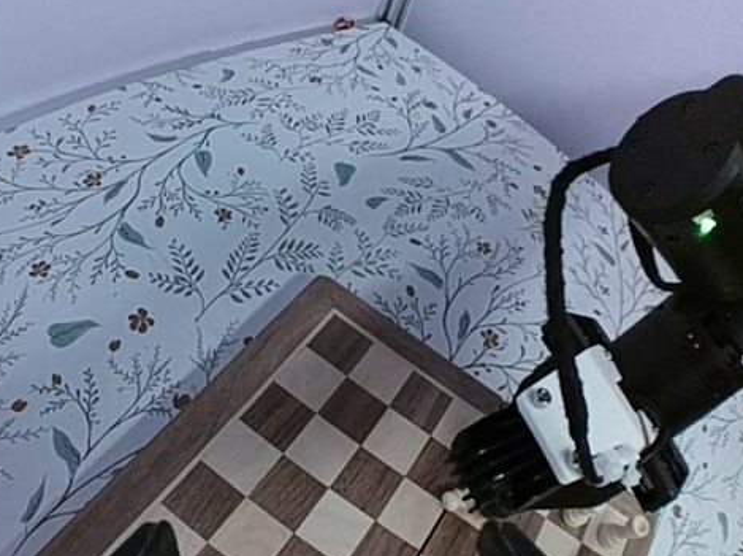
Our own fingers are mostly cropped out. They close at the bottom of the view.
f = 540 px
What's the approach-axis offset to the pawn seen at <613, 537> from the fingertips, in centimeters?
Approx. 11.2 centimetres.
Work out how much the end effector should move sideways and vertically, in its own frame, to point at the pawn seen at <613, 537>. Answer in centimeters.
17.0 centimetres right / 16.8 centimetres down.
